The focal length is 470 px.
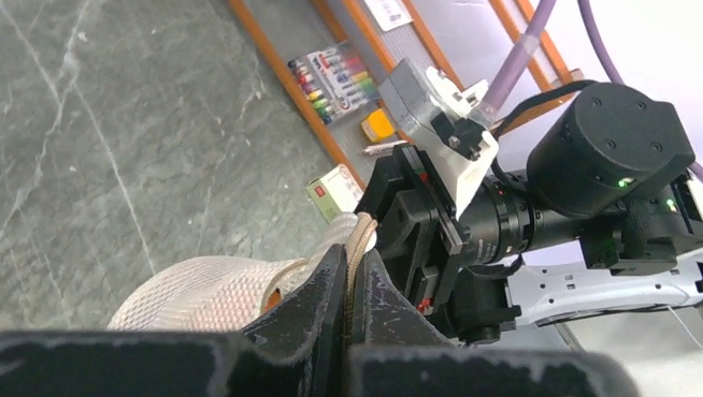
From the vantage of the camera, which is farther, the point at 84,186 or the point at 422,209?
the point at 84,186

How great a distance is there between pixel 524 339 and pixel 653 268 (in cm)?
56.2

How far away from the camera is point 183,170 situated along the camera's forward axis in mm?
475

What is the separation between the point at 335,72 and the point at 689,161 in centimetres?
49.6

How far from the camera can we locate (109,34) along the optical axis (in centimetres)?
47.5

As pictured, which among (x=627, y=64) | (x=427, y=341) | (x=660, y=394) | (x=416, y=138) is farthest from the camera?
(x=660, y=394)

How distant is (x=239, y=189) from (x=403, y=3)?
12.55 inches

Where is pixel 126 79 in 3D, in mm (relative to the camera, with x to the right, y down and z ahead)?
(-222, -118, 470)

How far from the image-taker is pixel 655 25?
0.564 m

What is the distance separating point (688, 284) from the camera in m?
0.449

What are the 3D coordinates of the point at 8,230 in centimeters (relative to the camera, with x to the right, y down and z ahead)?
(-25.6, 2.4, 35.7)

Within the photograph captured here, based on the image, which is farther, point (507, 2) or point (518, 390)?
point (507, 2)

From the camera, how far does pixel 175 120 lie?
1.613ft

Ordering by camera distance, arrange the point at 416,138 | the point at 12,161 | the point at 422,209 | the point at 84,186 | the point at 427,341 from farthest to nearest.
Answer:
1. the point at 84,186
2. the point at 12,161
3. the point at 422,209
4. the point at 416,138
5. the point at 427,341

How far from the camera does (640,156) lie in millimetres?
225

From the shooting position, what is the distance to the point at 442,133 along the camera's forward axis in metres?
0.218

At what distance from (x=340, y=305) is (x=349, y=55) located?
0.650 metres

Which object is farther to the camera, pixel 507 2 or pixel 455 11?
pixel 455 11

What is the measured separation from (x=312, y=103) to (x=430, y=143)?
0.413 meters

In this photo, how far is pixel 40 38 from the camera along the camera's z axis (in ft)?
1.398

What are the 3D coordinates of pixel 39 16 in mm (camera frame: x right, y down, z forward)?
(-283, -166, 433)

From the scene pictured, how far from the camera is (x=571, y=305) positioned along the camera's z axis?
50.0 cm

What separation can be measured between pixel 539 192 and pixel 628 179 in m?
0.051
